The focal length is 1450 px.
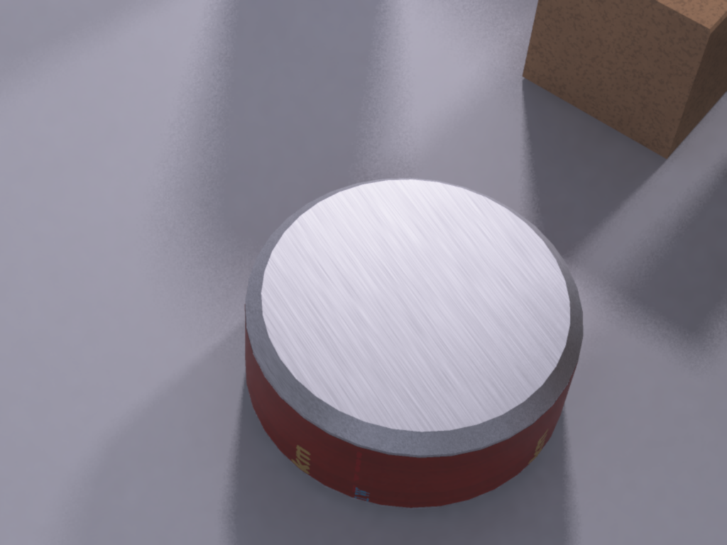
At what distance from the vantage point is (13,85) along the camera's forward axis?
44.1 cm

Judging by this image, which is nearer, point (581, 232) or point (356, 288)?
point (356, 288)

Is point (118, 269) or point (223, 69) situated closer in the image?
point (118, 269)

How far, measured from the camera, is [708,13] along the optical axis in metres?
0.401

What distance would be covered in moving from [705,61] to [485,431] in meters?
0.138

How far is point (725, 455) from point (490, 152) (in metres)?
0.117

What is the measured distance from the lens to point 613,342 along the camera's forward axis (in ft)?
1.305

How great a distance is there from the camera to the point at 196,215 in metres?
0.415

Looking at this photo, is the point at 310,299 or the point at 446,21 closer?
the point at 310,299

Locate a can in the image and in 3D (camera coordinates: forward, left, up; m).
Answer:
(410,342), at (0.351, -0.011, -0.017)

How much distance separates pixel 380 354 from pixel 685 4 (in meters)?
0.138

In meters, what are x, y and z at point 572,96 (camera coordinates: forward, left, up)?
(0.447, -0.065, 0.055)

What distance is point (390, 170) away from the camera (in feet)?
1.411

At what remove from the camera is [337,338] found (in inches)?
13.80

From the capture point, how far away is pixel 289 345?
348mm

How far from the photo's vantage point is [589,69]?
0.435 m

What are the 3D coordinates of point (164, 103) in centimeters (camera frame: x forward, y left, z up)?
(44.1, 6.1, 5.2)

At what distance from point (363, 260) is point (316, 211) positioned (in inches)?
0.78
